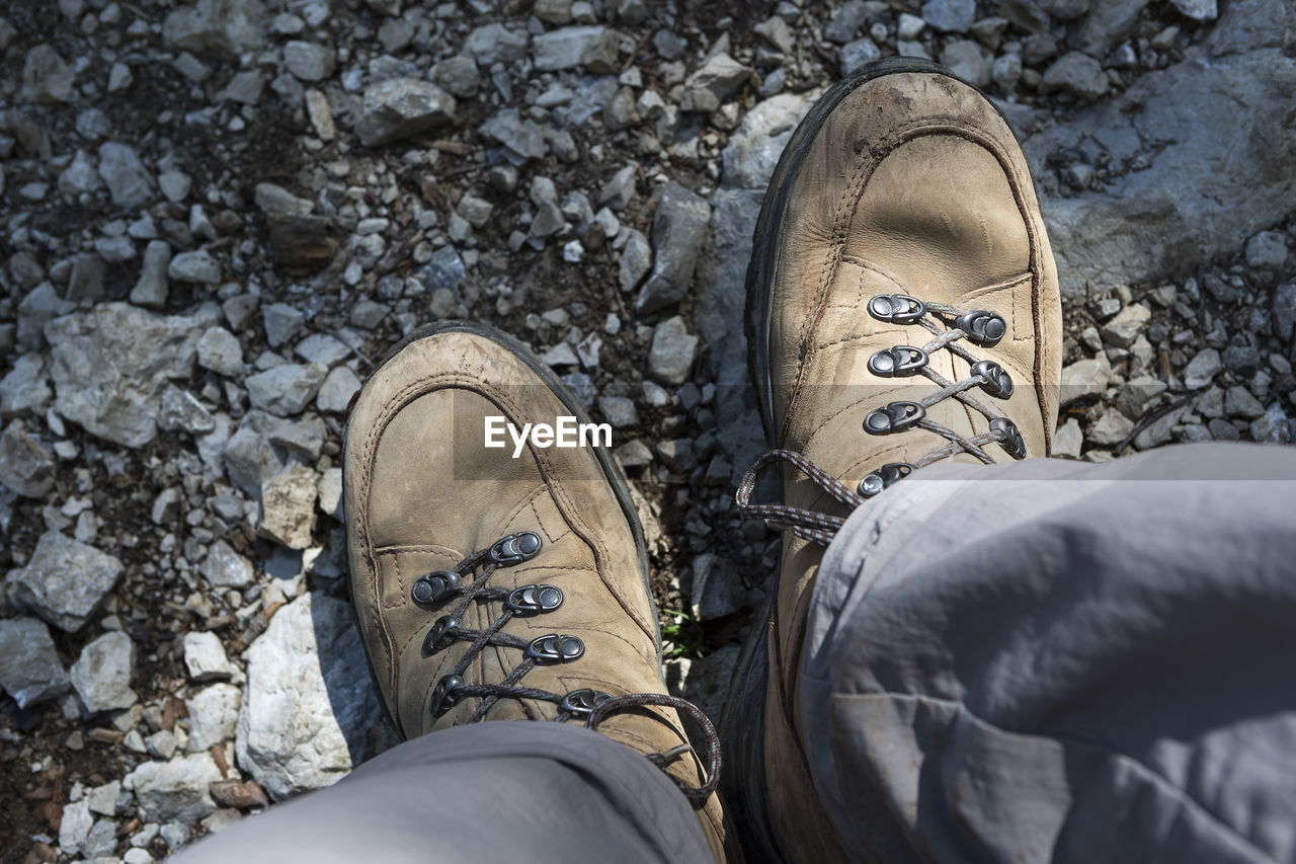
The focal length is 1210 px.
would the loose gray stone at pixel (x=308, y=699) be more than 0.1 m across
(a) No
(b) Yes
(a)

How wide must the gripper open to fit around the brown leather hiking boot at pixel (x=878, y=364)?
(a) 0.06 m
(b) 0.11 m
(b)

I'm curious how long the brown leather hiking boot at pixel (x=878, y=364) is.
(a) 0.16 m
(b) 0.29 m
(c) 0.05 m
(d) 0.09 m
(b)

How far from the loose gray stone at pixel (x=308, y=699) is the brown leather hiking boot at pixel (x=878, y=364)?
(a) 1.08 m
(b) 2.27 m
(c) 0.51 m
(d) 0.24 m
(d)

